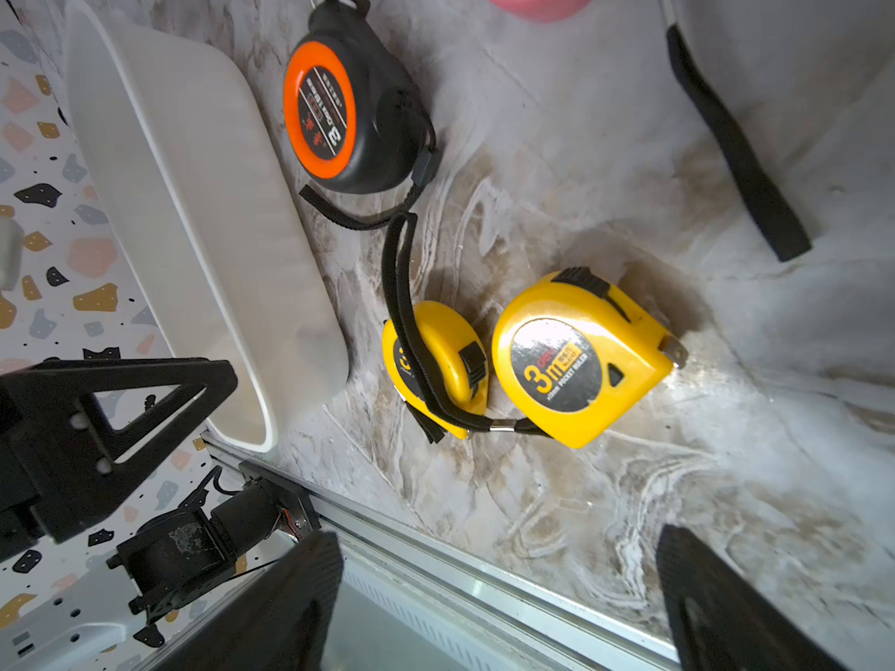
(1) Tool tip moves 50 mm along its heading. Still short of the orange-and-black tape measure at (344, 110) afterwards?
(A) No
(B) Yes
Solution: B
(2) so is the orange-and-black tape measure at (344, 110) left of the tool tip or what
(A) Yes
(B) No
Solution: A
